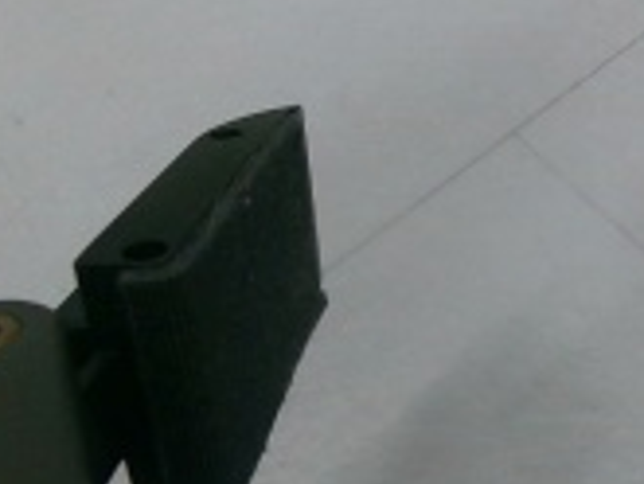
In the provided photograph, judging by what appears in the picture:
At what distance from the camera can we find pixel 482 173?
155mm

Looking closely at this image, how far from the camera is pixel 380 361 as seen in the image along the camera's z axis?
141 millimetres

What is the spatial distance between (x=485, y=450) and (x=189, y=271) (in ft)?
0.22

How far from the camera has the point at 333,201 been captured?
0.16 meters

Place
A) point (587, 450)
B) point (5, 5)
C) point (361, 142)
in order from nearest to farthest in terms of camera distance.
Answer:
point (587, 450)
point (361, 142)
point (5, 5)

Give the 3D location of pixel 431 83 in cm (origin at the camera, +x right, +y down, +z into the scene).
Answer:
(2.2, -3.1, 16.8)

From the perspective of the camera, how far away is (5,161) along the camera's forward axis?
7.13 inches

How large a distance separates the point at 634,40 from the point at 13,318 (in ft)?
0.42

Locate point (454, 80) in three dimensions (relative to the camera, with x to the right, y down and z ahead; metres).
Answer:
(0.027, -0.032, 0.168)

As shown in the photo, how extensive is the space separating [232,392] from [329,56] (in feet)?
0.34

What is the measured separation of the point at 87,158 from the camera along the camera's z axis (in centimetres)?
17.7

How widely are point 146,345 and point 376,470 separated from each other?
6.1 centimetres

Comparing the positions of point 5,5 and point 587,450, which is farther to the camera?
point 5,5

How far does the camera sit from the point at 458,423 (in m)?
0.13

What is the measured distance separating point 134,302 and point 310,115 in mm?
96

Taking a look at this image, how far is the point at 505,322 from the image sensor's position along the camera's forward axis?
139 millimetres

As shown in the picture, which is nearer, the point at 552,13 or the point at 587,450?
the point at 587,450

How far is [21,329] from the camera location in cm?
8.3

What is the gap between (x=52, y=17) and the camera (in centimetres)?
20.0

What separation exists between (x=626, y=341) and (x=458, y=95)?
0.06 meters

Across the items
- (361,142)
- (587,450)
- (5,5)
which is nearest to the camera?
(587,450)

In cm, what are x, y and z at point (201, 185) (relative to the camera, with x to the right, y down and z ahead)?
(-1.2, -0.6, 9.4)
